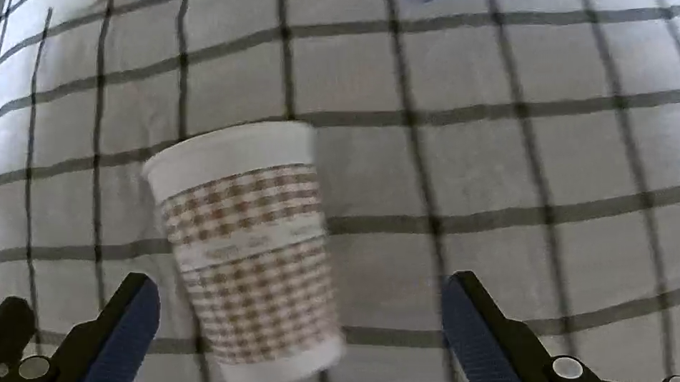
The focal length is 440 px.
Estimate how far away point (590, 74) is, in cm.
19.2
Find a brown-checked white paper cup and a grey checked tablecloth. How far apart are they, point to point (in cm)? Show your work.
Brown-checked white paper cup: at (251, 249), depth ≈ 15.2 cm
Grey checked tablecloth: at (508, 113), depth ≈ 19.8 cm
Gap across the image ≈ 13.1 cm
Depth gap = 19.8 − 15.2 = 4.6 cm
Total distance = √(gap across the image² + depth gap²) = √(13.1² + 4.6²) = 13.9 cm
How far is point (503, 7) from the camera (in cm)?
21.2
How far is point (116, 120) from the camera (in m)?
0.247
